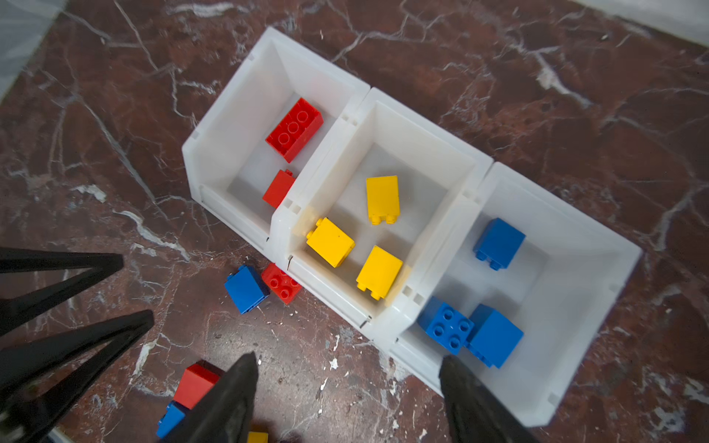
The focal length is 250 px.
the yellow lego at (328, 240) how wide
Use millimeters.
41 mm
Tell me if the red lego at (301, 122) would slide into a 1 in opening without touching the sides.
No
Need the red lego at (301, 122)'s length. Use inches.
2.5 in
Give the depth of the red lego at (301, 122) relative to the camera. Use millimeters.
286 mm
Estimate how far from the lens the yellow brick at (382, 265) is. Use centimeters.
24.5 cm
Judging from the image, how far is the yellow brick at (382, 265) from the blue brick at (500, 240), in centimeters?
12.2 cm
